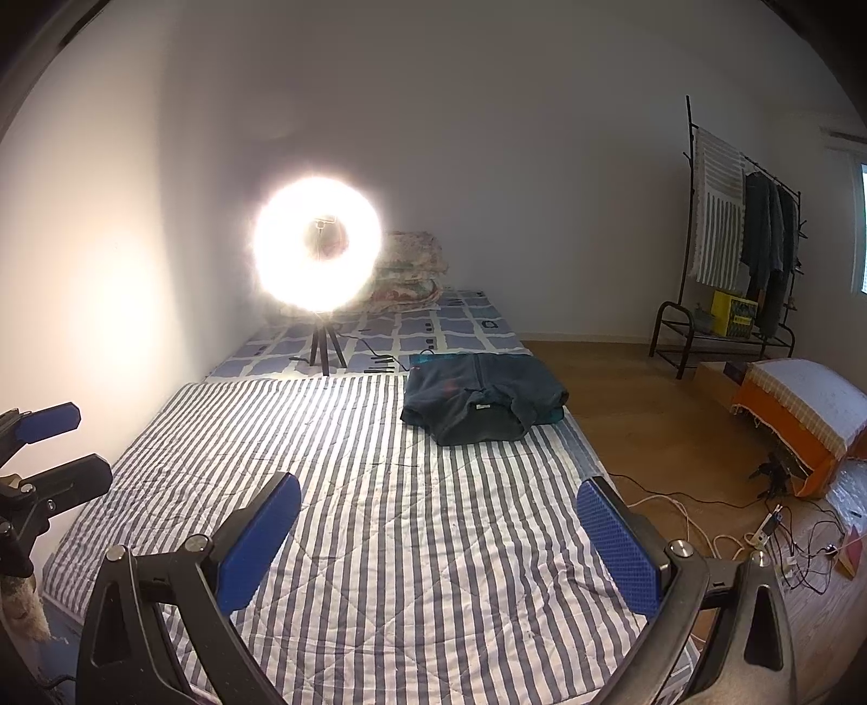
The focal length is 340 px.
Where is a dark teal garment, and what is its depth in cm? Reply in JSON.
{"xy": [483, 397], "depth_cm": 62.5}
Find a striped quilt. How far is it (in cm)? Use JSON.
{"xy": [379, 488], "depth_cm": 49.8}
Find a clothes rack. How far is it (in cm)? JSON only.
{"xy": [691, 199], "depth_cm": 148.9}
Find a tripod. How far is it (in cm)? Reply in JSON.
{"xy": [318, 244], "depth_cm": 80.3}
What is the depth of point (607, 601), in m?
0.299
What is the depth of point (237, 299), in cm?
111.6
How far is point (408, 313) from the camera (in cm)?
134.7
